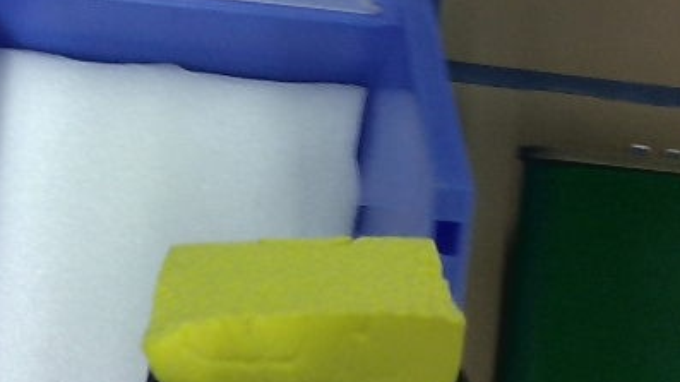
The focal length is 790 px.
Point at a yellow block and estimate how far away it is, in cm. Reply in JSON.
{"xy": [310, 353], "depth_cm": 13.3}
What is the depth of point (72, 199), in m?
0.345
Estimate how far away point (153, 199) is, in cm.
34.6
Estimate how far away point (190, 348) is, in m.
0.133
